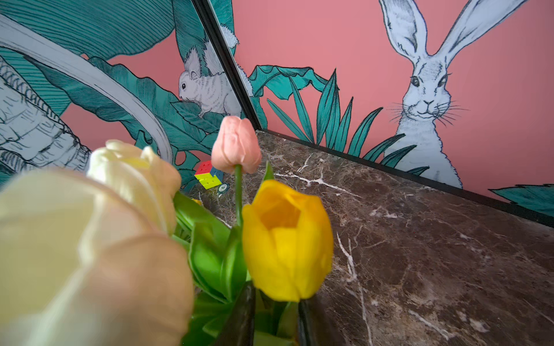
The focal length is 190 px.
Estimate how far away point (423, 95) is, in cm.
31.5
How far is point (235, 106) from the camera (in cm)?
69.9
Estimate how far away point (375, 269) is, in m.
0.30
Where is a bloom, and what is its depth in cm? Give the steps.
Position in the image: (235, 149)
Edge pixels: (232, 173), (244, 118)
Apparent size = sqrt((244 - 232)^2 + (173 - 118)^2) = 56 px
Real size: about 3.8 cm
Depth = focal length * real size / apparent size = 190 * 3.8 / 56 = 12.9 cm
